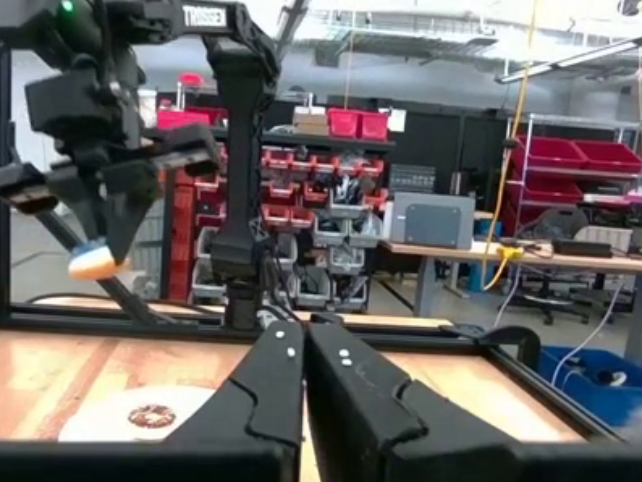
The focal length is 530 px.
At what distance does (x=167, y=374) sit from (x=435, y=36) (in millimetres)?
4739

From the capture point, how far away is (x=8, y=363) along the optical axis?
23.30 inches

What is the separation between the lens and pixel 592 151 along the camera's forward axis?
3734mm

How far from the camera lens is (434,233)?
2.350 m

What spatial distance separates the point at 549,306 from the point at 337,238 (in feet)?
7.046

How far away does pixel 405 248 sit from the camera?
2.264 m

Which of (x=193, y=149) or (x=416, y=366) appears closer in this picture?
(x=193, y=149)

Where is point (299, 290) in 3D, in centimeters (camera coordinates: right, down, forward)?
(-9.9, 21.4, 228.5)

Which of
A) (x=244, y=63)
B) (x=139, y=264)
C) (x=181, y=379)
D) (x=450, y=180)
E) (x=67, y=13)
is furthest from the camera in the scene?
(x=450, y=180)

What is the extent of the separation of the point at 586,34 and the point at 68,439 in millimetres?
5465

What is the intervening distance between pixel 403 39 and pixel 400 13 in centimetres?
23.2

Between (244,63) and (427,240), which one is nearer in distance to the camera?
(244,63)

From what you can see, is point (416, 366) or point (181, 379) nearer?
point (181, 379)

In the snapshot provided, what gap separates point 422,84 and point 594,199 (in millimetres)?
1962

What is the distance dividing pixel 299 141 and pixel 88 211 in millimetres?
1977

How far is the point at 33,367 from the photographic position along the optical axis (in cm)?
58.5

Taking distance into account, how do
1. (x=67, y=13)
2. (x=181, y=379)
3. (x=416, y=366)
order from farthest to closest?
(x=416, y=366), (x=181, y=379), (x=67, y=13)

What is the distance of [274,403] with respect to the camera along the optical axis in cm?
6.7

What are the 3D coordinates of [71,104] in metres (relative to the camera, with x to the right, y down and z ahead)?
(-0.173, -0.095, 0.344)

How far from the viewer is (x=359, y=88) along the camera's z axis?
4832mm

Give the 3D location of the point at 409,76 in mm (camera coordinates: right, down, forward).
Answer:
(782, -1483, 4884)

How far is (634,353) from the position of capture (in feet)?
9.333

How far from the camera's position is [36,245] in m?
3.408
